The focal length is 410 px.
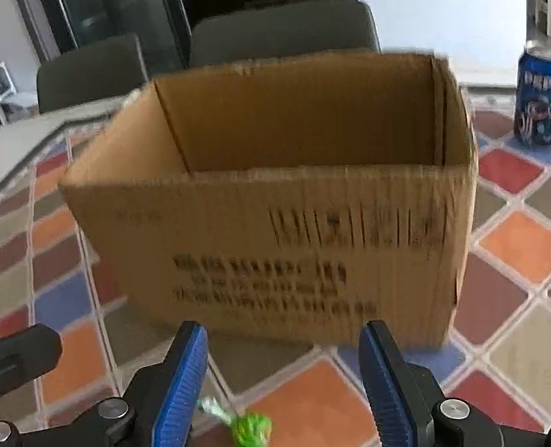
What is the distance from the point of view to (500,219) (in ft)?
1.061

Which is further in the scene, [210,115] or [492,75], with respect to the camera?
[492,75]

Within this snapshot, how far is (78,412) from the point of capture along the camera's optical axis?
266 millimetres

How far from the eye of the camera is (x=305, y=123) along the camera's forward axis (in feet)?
1.028

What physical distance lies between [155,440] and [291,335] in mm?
206

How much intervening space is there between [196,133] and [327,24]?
46.0 centimetres

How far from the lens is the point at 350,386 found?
0.247 meters

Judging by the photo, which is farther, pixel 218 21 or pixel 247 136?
pixel 218 21

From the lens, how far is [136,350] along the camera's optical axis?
304 mm

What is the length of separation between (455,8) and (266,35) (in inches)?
33.05

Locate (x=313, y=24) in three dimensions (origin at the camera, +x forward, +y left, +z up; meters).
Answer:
(0.680, -0.067, 0.362)

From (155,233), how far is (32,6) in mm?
2038

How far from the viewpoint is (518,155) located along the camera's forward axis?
38.4cm

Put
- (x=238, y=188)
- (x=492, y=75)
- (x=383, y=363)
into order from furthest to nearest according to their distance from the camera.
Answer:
(x=492, y=75), (x=238, y=188), (x=383, y=363)

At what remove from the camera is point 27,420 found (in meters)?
0.263

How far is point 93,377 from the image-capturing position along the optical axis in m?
0.289

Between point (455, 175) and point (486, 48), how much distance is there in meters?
1.375

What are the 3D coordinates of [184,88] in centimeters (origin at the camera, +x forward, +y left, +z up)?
(31.7, 7.5, 11.0)

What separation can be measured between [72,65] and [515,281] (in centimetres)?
107.0

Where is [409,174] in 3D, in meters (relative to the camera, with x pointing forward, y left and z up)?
(0.157, -0.054, 0.019)

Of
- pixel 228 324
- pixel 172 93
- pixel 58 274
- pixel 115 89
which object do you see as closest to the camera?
pixel 228 324

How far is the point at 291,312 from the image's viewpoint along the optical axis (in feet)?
0.813

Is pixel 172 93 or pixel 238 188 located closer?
pixel 238 188
